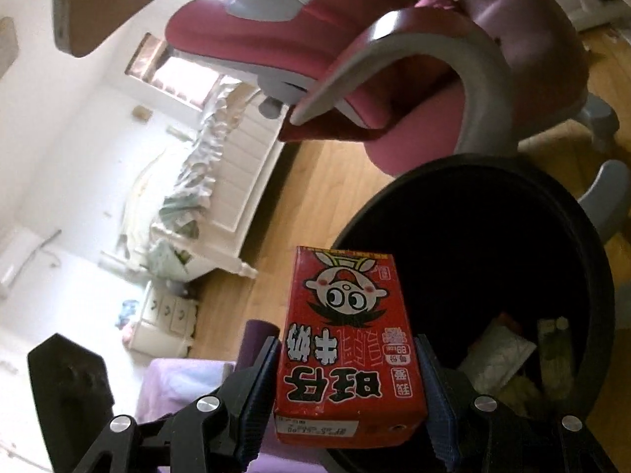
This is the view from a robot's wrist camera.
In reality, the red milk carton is 0.049 m wide.
